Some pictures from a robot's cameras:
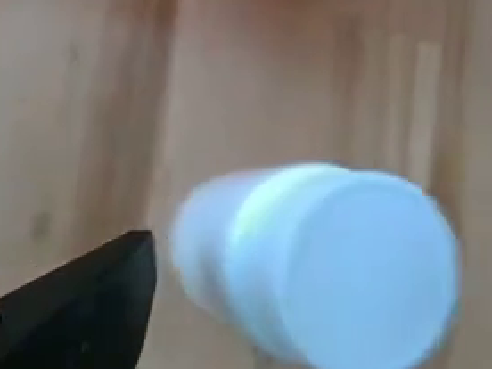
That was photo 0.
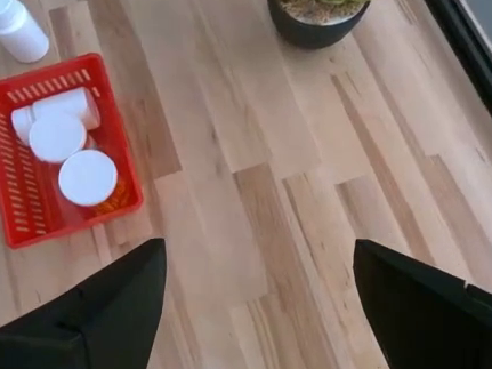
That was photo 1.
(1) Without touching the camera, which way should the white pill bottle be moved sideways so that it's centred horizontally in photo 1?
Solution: right
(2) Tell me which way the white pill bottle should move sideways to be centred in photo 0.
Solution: left
